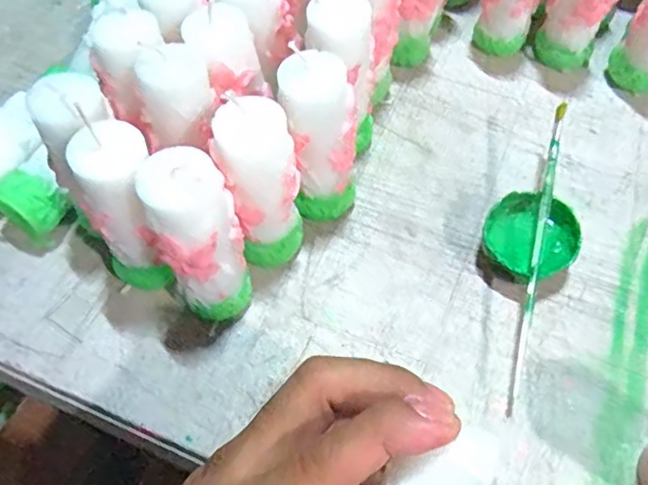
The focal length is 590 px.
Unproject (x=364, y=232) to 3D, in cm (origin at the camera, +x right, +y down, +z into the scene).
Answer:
(2.6, -0.6, 38.0)

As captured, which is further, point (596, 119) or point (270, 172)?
point (596, 119)

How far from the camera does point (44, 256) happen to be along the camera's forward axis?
374 millimetres

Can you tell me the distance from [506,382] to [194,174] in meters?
0.20

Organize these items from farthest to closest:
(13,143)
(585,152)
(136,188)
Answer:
(585,152) > (13,143) > (136,188)

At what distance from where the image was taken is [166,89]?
1.038 ft

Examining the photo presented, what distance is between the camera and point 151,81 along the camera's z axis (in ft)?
1.03

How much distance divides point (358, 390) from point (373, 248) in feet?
0.58

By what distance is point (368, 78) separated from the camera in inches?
14.47

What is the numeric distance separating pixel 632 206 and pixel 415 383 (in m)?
0.25

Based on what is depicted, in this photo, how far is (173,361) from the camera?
0.34 meters

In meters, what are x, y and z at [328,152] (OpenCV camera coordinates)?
(0.002, -0.051, 0.338)

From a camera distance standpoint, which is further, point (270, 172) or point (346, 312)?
point (346, 312)

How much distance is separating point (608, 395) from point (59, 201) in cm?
33.8

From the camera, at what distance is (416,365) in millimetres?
330

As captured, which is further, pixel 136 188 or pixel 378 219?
pixel 378 219

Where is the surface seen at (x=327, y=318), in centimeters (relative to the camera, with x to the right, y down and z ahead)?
(0.2, 4.5, 34.6)

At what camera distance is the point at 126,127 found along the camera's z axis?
290mm

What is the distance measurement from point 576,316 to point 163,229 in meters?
0.24

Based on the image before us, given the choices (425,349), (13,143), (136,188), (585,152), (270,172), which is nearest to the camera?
(136,188)

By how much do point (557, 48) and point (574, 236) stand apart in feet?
0.57

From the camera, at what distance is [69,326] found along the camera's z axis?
348 millimetres

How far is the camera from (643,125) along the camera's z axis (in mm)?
428
